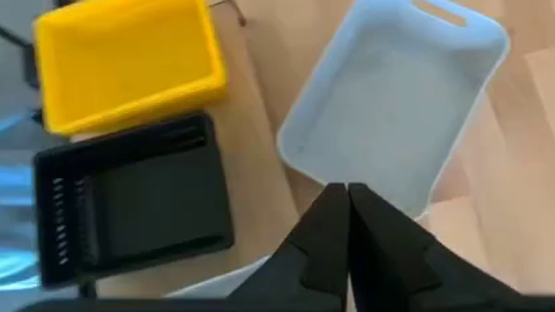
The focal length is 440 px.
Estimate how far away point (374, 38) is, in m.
0.46
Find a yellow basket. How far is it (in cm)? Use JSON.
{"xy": [127, 46], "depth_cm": 43.9}
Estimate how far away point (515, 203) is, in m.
0.41
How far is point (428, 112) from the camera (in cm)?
43.9
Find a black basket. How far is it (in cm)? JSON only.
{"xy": [133, 211], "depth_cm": 40.0}
